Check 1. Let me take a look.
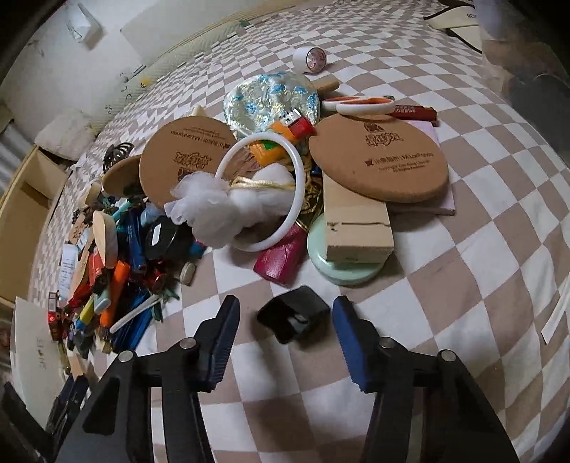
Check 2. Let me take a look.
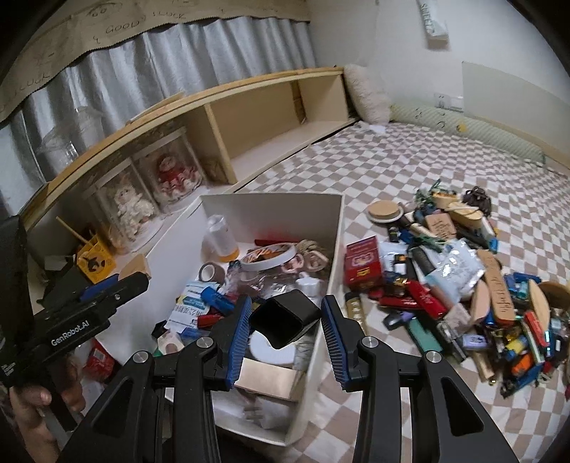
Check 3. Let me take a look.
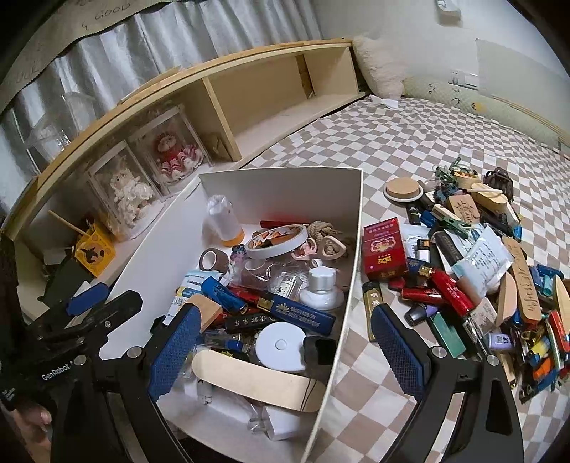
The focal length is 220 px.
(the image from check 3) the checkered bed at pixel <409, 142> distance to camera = 49 centimetres
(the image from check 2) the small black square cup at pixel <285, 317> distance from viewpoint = 11 centimetres
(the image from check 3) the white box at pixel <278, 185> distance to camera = 31 centimetres
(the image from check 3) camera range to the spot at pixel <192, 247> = 34 centimetres
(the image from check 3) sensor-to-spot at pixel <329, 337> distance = 20 centimetres
